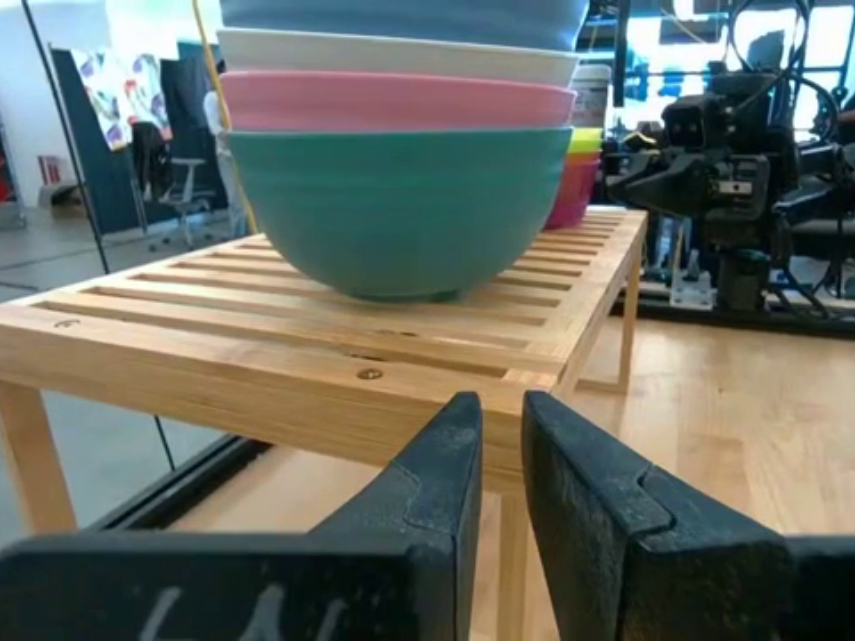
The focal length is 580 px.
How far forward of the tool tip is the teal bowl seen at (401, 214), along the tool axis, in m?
0.102
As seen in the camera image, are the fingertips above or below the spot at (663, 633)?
above
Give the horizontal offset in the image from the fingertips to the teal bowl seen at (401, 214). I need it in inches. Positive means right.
-1.1
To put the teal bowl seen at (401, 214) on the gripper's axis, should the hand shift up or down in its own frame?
up
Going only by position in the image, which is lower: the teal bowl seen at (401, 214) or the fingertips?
the fingertips
